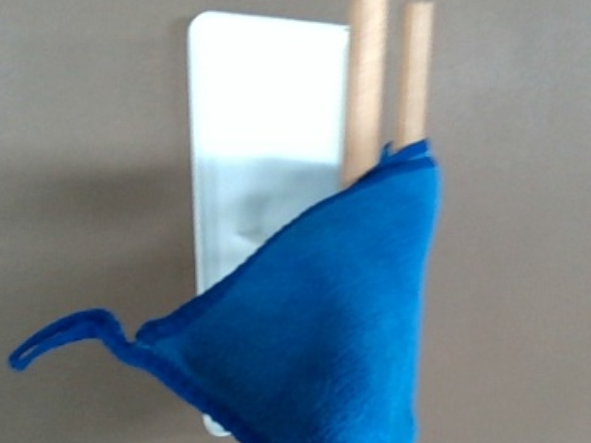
how about the rods seen at x=366, y=76, is it farther than 0.15m from the camera

Yes

For this image, determine the depth of the spot at pixel x=409, y=300. Use metres.

0.207

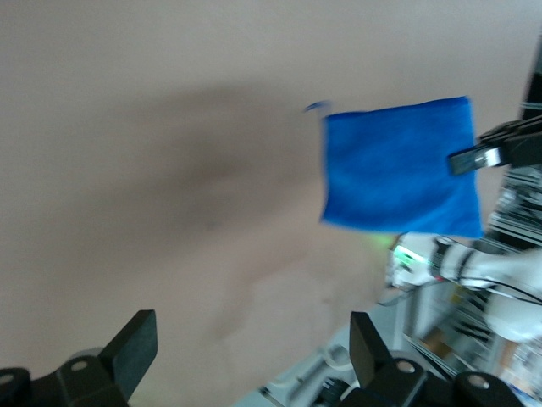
how about the spot at pixel x=65, y=181, is it farther than 0.32m from the camera

Yes

For this image, determine the depth of the spot at pixel x=305, y=258. Use metres.

0.822

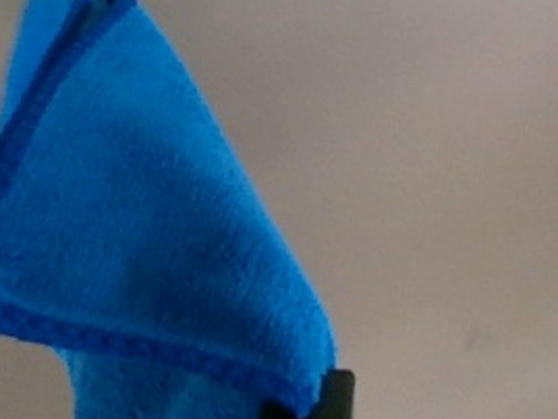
how about the towel seen at x=135, y=239, is it farther than 0.1m from the camera

Yes

For this image, determine the depth of the spot at pixel x=42, y=308. Use metres.

0.213

